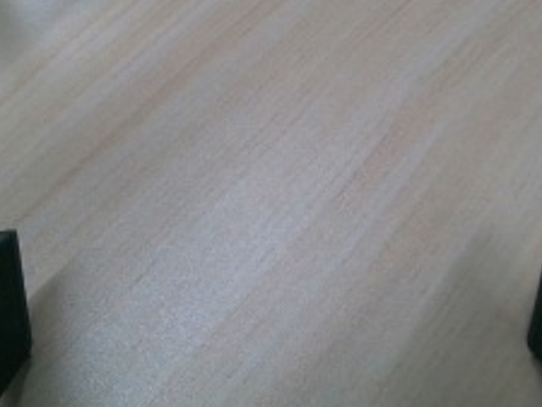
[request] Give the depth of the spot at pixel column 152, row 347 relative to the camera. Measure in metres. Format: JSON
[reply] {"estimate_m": 0.122}
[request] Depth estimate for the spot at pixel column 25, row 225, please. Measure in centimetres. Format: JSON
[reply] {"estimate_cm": 13.5}
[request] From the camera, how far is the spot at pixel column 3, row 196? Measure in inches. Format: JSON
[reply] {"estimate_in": 5.5}
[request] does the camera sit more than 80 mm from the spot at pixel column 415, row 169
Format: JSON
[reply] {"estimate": true}
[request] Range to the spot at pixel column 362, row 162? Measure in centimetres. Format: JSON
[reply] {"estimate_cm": 15.2}
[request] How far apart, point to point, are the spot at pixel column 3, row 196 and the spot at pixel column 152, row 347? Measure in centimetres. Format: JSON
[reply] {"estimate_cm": 6.1}
